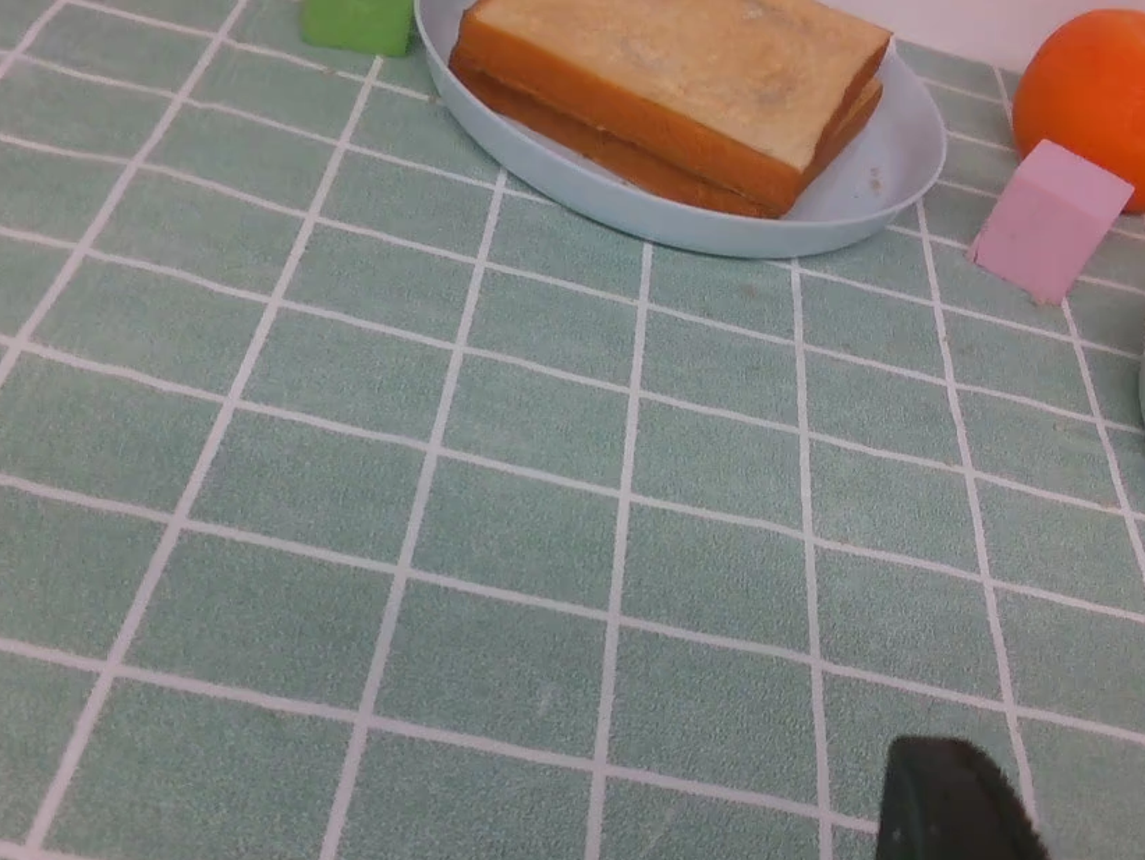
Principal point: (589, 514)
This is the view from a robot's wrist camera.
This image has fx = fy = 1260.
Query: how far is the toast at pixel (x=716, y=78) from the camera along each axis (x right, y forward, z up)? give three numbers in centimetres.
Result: 3.9, 40.6, 14.1
